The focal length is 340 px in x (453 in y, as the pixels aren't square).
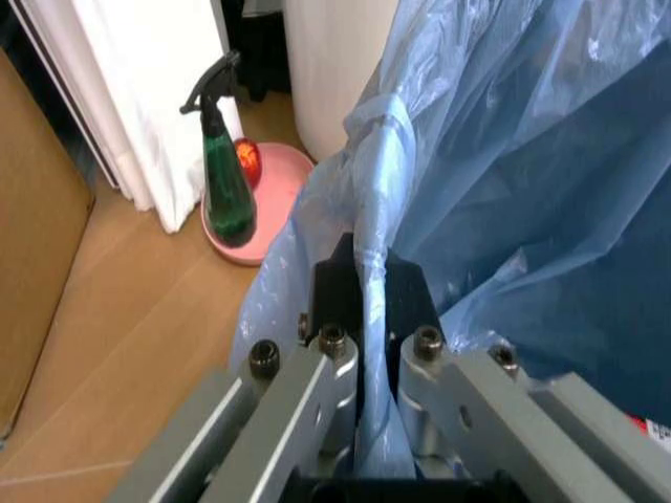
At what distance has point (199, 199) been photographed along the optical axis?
0.604 m

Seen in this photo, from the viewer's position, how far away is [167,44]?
468 millimetres

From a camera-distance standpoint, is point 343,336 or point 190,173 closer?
point 343,336

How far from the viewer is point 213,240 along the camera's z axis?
547 mm

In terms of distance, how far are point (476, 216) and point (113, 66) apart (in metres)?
0.455

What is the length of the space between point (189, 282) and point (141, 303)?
0.075 metres

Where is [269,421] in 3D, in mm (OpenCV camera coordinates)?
(-13, 26, 69)

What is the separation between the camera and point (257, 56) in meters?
0.773

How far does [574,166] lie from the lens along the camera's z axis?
0.196 metres

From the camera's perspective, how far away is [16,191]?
18.17 inches

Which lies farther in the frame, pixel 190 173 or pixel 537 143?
pixel 190 173

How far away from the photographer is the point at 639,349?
0.686ft

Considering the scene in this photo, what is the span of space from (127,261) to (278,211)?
0.854 ft

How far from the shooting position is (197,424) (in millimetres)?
71

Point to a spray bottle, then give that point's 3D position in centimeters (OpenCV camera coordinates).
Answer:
(226, 178), at (-16.0, -8.3, 50.7)

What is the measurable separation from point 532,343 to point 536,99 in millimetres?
148

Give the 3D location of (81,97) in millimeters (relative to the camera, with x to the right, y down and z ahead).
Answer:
(-367, -169, 487)
